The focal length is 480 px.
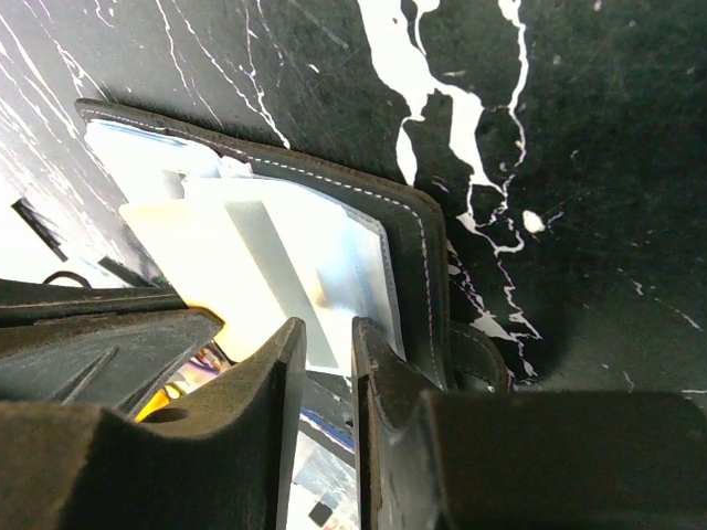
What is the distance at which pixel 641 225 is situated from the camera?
0.072 m

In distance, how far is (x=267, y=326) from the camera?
173mm

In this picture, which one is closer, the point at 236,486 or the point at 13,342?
the point at 236,486

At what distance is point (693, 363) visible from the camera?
83 millimetres

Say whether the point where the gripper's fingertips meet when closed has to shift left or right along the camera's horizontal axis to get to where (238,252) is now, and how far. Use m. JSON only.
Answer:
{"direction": "left", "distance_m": 0.027}

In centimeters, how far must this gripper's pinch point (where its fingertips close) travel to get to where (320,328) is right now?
1.1

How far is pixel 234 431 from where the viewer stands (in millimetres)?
70

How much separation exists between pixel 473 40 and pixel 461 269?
5.2cm

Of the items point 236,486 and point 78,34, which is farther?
point 78,34

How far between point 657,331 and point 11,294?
0.187 meters

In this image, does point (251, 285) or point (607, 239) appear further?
point (251, 285)

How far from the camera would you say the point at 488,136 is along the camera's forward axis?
0.079 meters

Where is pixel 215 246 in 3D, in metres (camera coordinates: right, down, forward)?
(-0.043, -0.006, 0.148)

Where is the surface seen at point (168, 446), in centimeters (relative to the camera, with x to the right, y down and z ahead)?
(-1.8, 1.7, 4.5)

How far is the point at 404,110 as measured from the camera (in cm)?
8.7

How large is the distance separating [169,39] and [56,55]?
86mm

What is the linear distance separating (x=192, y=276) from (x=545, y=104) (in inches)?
5.01

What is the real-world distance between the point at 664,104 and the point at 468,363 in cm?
8.5

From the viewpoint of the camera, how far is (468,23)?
0.068 metres

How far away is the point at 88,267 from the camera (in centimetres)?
54.7

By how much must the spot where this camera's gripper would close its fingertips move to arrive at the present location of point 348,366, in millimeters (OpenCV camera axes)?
(7, 17, 21)

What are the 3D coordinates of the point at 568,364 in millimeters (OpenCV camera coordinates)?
(48, 22, 106)

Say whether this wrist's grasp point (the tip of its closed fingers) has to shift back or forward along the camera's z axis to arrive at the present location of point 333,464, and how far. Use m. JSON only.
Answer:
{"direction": "forward", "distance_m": 0.246}

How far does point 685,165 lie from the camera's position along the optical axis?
0.062 meters

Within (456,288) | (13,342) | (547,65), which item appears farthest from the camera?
(13,342)

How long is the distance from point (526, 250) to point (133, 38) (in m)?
0.119

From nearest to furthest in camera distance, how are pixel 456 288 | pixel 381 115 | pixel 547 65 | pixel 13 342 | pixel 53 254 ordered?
pixel 547 65
pixel 381 115
pixel 456 288
pixel 13 342
pixel 53 254
